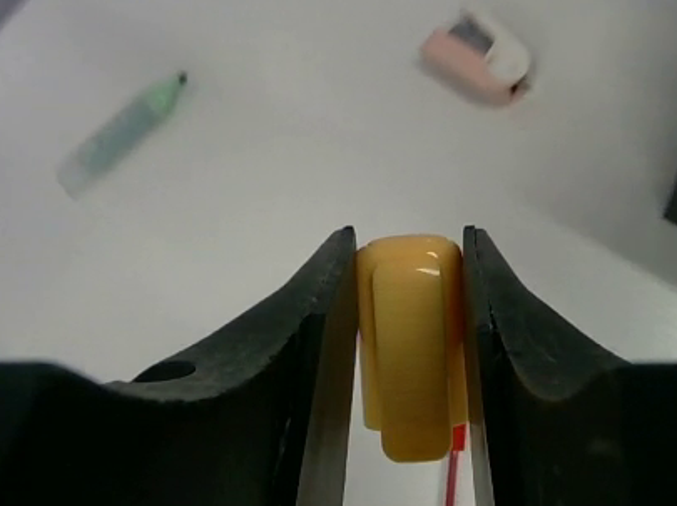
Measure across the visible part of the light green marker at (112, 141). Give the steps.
Actual span ≈ 10.3 cm
Opposite edges: (62, 187), (186, 76)
Span in the image = sqrt((186 - 62)^2 + (187 - 76)^2) = 166 px
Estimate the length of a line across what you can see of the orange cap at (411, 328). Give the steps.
Actual span ≈ 4.6 cm
Opposite edges: (407, 236), (418, 461)
Span in the image = sqrt((418 - 407)^2 + (461 - 236)^2) = 225 px
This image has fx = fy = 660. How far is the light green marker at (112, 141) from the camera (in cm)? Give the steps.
Depth = focal length * actual span / span in the image = 660 * 10.3 / 166 = 41.0 cm
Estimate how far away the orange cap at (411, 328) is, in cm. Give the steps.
Depth = focal length * actual span / span in the image = 660 * 4.6 / 225 = 13.5 cm
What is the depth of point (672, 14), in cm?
37.9
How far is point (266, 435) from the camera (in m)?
0.06
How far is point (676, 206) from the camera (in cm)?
30.8
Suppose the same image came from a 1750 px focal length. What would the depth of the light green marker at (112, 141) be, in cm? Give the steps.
Depth = focal length * actual span / span in the image = 1750 * 10.3 / 166 = 108.6 cm
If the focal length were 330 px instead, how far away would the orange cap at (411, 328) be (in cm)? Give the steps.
Depth = focal length * actual span / span in the image = 330 * 4.6 / 225 = 6.7 cm
